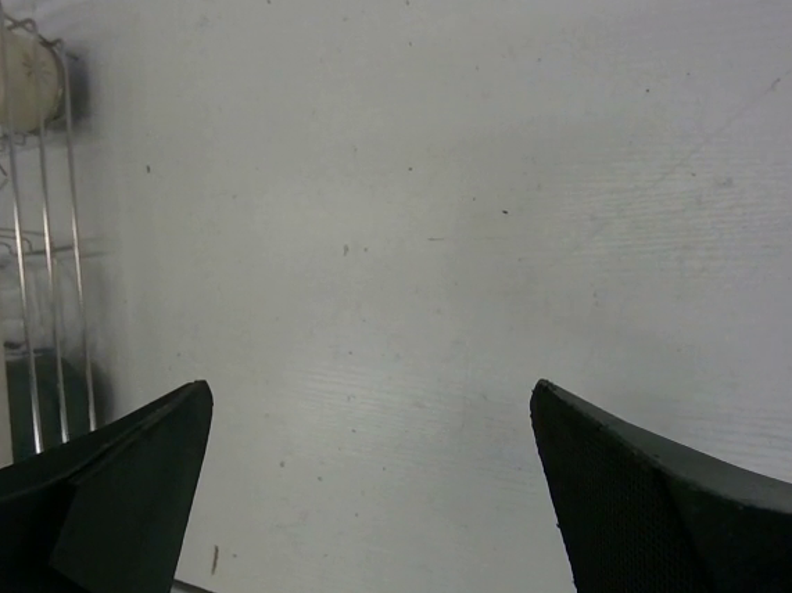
The beige cup at pixel [32, 101] lies ahead of the gripper tips, along the gripper axis, by 31.3 centimetres.
The side offset from the fingertips to the beige cup at pixel [32, 101] works out to 26.4 centimetres left.
